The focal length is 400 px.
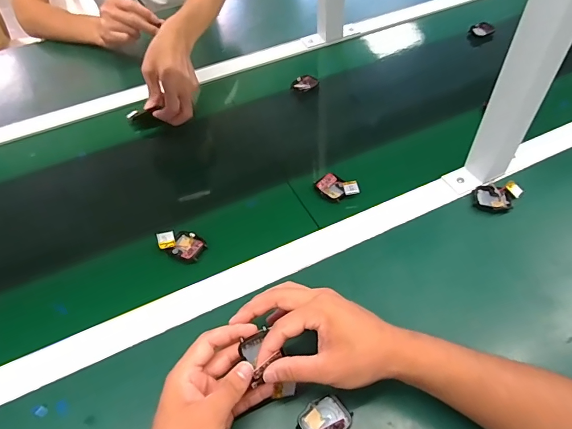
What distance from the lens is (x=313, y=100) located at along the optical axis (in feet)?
2.241

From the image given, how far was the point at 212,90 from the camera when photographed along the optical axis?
0.840m

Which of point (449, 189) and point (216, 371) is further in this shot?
point (449, 189)

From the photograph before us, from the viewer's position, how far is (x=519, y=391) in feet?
1.000

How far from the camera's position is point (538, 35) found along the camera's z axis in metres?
0.383

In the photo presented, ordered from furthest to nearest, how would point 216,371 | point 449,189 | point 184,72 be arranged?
point 184,72, point 449,189, point 216,371

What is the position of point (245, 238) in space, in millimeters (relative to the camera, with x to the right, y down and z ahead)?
(-51, 32, 510)

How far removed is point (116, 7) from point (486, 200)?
67.6cm

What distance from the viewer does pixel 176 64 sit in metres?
0.623

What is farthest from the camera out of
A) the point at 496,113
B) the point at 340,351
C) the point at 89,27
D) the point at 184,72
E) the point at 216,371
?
the point at 89,27

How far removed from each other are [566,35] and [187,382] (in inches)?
18.57

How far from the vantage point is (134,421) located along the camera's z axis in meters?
0.391

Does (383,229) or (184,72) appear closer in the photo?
(383,229)

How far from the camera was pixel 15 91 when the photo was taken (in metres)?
0.750

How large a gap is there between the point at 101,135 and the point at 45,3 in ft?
1.339

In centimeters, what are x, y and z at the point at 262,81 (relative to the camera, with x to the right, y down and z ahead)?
(-4.8, -27.9, 85.5)

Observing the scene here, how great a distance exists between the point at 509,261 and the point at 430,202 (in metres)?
0.119

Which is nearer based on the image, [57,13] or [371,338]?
[371,338]

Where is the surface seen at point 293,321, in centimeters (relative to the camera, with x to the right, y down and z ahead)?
(0.7, 9.0, 33.6)

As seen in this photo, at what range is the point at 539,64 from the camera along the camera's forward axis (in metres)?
0.397

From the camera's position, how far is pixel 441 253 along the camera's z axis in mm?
473

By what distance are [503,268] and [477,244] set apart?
0.039 metres

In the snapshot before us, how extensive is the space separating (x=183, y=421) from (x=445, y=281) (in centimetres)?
31.5
